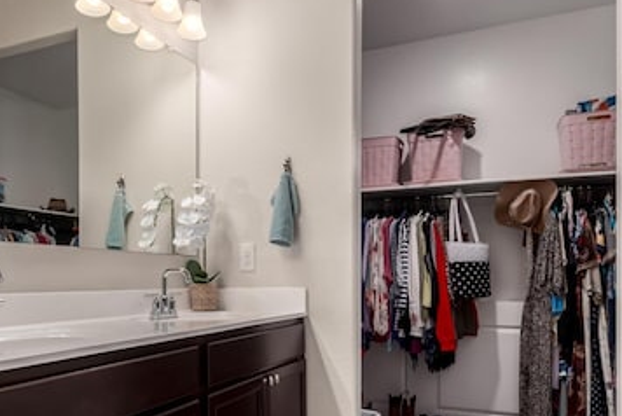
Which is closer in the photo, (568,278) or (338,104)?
(338,104)

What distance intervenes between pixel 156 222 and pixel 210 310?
0.44 m

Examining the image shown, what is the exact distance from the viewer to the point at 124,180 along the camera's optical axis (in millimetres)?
2106

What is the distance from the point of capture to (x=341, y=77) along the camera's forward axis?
2306mm

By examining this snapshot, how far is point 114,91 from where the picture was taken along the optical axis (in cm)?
213

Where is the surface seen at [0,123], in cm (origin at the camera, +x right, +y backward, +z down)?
(-97, -163, -26)

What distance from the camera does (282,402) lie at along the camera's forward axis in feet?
6.54

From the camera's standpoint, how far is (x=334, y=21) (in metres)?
2.35

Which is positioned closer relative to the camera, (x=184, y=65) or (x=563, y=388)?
(x=184, y=65)

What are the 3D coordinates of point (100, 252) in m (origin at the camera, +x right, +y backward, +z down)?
(-0.80, -1.97, 0.17)

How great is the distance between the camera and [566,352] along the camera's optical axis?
2.92 m

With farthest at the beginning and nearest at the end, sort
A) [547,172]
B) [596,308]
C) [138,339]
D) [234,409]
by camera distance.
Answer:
[547,172]
[596,308]
[234,409]
[138,339]

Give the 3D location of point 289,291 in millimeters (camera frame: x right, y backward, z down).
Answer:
(-98, -2268, 358)

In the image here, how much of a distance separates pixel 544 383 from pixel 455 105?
5.87 ft

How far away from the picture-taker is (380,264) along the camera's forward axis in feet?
10.2

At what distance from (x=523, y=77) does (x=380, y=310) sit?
66.8 inches

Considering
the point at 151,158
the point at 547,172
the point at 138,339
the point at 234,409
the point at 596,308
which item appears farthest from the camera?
the point at 547,172

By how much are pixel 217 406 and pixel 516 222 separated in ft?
7.22

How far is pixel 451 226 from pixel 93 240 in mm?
2124

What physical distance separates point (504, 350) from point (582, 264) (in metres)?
0.78

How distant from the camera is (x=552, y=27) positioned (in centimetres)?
350

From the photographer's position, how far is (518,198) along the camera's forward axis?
3.14 metres
